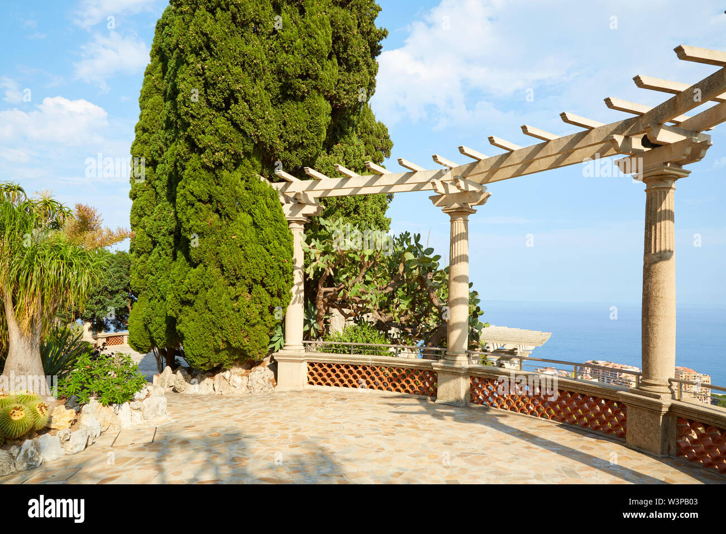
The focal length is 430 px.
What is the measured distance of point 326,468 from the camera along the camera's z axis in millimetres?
5656

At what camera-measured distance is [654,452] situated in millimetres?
6195

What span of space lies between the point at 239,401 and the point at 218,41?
7.99 m

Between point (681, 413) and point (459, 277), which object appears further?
point (459, 277)

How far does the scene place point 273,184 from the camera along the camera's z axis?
35.2ft

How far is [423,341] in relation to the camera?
11.5m

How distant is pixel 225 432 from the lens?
7.21 m

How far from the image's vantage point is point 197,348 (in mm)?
9852

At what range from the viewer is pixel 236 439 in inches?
270

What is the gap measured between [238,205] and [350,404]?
523 centimetres

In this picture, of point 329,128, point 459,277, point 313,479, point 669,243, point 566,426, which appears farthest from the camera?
point 329,128

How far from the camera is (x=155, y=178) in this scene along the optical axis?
1242 centimetres

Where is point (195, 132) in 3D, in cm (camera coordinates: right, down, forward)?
(-375, -302, 966)

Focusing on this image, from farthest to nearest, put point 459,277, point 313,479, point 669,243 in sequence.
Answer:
point 459,277 → point 669,243 → point 313,479

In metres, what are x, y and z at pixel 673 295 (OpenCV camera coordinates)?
(4.49, 0.41, 6.23)

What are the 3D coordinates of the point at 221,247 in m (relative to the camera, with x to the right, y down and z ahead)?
(-3.24, -0.44, 9.88)

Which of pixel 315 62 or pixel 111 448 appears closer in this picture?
pixel 111 448

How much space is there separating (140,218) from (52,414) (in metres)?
7.22

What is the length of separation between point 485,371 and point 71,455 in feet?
24.0

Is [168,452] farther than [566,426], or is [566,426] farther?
[566,426]

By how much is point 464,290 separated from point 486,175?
2416 millimetres
